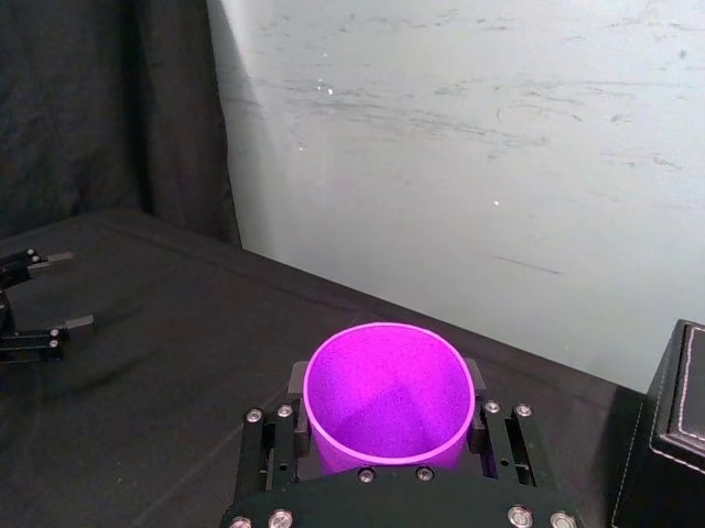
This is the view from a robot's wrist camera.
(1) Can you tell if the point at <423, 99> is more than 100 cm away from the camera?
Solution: nope
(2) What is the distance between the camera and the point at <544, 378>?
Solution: I'd say 39.0 cm.
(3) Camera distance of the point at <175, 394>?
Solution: About 38.6 cm from the camera.
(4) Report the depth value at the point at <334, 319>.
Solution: The depth is 47.8 cm.
